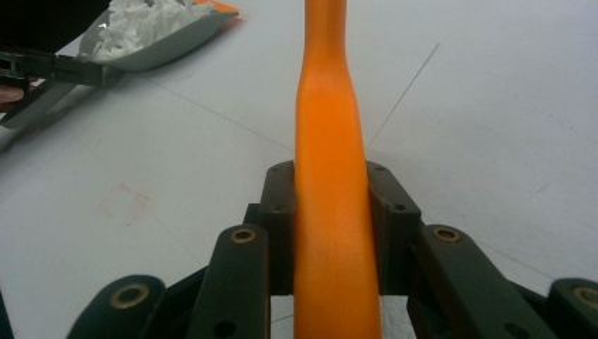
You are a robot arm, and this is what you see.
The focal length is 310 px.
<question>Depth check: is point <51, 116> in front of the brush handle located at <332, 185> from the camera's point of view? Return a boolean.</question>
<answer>false</answer>
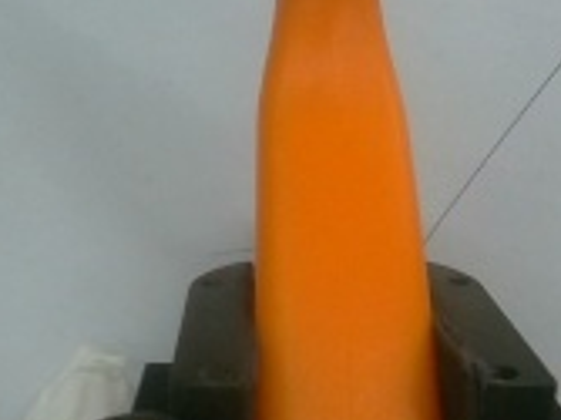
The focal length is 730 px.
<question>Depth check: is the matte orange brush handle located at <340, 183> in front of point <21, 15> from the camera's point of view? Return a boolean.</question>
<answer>true</answer>
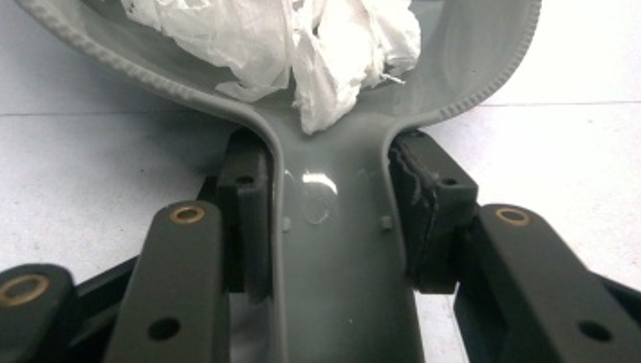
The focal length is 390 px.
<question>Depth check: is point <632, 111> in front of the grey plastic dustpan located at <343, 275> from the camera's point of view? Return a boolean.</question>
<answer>false</answer>
